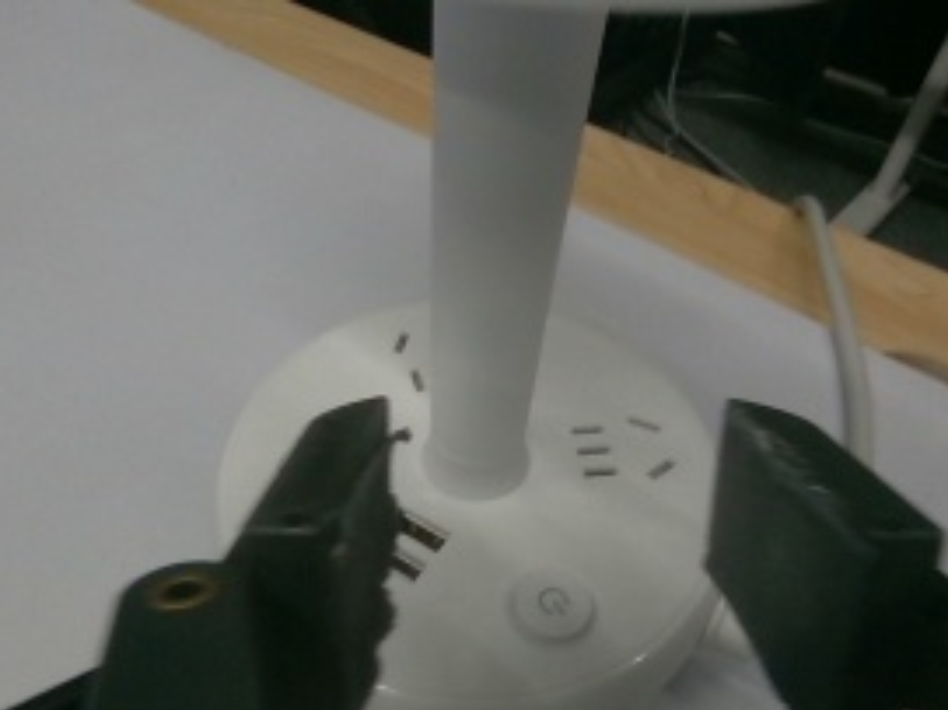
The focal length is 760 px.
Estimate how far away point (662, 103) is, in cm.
189.2
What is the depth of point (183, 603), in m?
0.07
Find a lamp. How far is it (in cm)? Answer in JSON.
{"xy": [554, 596], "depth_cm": 15.1}
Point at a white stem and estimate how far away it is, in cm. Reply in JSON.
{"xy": [512, 50], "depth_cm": 9.8}
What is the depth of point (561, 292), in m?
0.27
